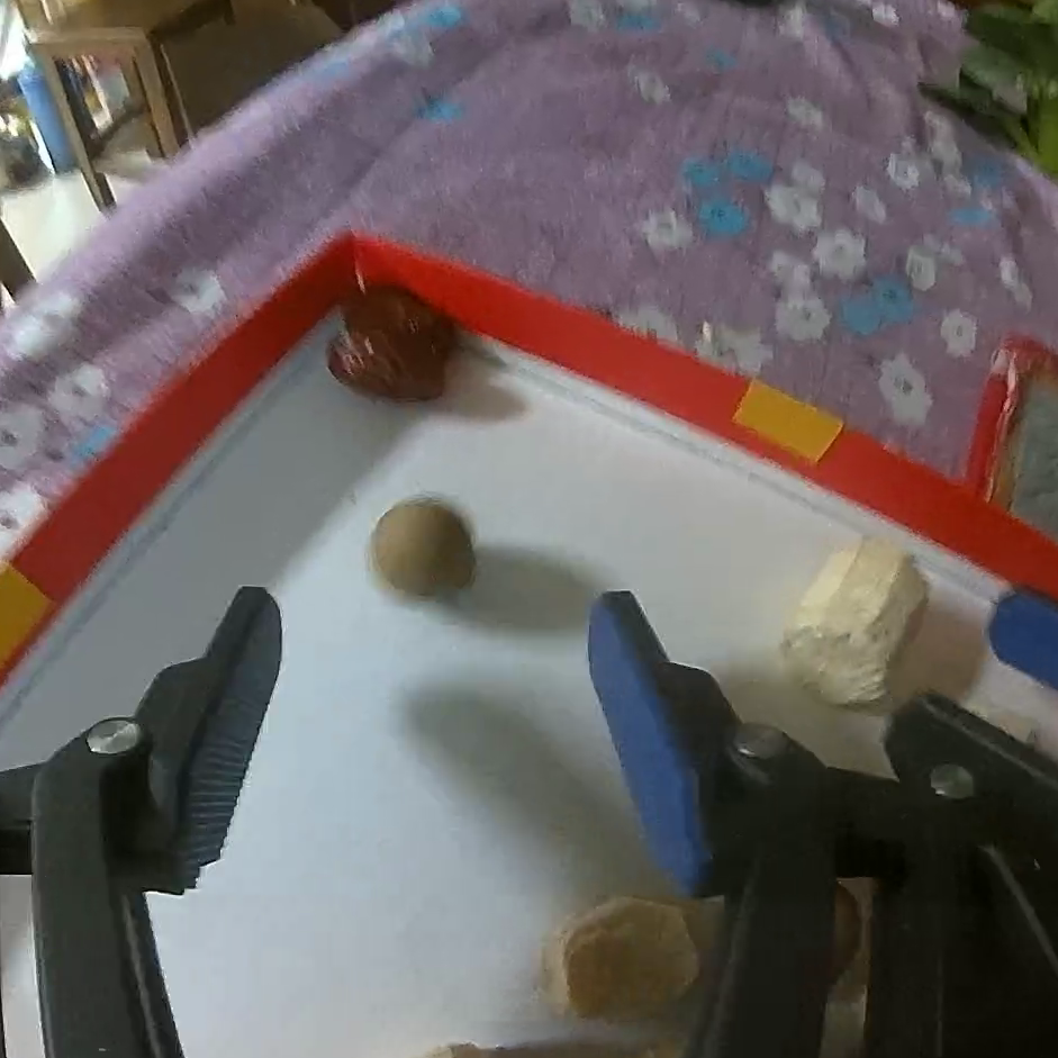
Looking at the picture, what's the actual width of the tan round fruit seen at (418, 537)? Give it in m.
0.021

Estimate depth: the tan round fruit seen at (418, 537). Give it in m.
0.137

